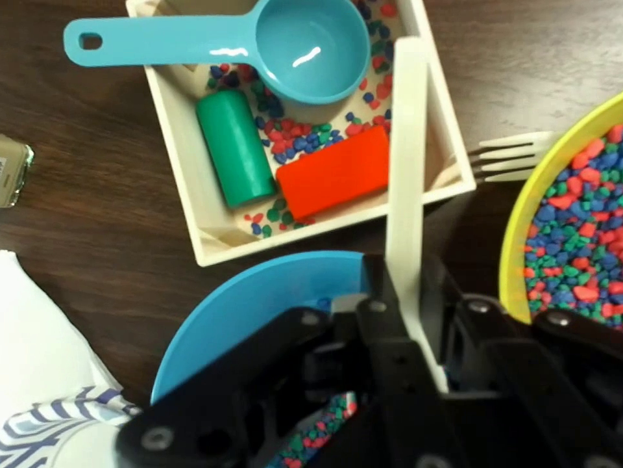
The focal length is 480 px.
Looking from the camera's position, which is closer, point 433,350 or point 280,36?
point 433,350

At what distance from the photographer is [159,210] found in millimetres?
292

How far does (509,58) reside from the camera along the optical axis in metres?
0.258

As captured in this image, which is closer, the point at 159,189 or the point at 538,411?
the point at 538,411

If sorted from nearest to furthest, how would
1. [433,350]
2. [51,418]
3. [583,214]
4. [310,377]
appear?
[310,377]
[433,350]
[583,214]
[51,418]

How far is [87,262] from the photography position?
0.986 feet

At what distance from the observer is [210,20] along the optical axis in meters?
0.224

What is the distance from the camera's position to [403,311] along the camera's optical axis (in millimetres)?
160

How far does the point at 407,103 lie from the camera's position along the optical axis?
152 millimetres

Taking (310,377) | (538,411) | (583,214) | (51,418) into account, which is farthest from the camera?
(51,418)

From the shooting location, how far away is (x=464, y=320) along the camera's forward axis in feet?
0.402

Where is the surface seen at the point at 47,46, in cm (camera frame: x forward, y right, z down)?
(30.0, -16.5, -11.7)

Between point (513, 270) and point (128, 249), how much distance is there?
220mm

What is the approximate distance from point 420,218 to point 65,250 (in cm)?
24.2

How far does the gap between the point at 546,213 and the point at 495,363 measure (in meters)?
0.151

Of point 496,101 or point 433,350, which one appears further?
point 496,101

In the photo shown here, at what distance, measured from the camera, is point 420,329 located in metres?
0.161

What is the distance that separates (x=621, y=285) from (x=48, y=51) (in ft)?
1.151

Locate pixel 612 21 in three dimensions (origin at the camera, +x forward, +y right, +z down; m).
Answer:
(0.250, 0.158, -0.111)

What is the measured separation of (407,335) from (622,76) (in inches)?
8.80

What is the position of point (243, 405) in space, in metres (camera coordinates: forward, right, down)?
(0.093, -0.013, 0.033)

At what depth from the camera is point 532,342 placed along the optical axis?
0.104 metres

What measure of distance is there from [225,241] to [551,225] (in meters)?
0.157
